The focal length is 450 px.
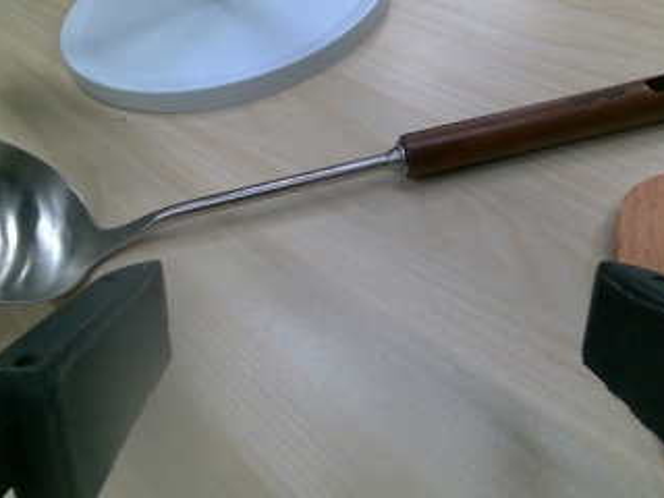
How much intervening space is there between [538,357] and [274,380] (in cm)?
8.2

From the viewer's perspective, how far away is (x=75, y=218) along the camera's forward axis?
183 millimetres

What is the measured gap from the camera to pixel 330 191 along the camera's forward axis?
186 mm

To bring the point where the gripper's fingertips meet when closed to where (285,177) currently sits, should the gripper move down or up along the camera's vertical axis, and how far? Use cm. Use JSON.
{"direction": "up", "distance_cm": 3.7}

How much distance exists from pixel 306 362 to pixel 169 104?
15.5cm

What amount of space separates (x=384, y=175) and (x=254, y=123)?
0.073 meters

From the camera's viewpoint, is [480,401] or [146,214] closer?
[480,401]

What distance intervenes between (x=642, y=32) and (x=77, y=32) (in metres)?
0.311

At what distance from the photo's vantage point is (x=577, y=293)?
0.146 m

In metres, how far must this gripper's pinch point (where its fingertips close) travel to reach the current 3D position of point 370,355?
0.041

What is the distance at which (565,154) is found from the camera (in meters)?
0.180

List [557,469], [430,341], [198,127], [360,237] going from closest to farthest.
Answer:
1. [557,469]
2. [430,341]
3. [360,237]
4. [198,127]

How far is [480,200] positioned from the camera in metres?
0.173

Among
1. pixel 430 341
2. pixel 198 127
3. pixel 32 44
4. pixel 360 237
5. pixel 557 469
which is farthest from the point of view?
pixel 32 44

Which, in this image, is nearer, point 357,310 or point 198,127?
point 357,310

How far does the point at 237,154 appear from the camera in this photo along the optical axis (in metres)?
0.206

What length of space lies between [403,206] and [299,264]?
0.153 feet

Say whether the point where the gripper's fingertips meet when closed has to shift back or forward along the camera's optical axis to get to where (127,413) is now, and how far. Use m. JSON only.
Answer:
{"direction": "back", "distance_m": 0.036}

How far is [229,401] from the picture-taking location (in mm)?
143

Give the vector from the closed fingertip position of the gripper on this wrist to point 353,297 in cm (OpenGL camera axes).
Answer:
(-0.2, -0.8, -4.4)

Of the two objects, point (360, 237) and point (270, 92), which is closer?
point (360, 237)

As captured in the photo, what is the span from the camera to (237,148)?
0.209 m

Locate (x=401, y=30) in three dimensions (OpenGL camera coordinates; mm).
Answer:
(38, 119, -244)

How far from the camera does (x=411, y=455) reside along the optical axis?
12.6 cm

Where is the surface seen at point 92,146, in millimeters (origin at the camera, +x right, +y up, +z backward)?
(-120, 51, -224)

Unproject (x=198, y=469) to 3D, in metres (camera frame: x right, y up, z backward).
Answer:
(-0.040, -0.065, -0.132)

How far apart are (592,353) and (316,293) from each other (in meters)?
0.091
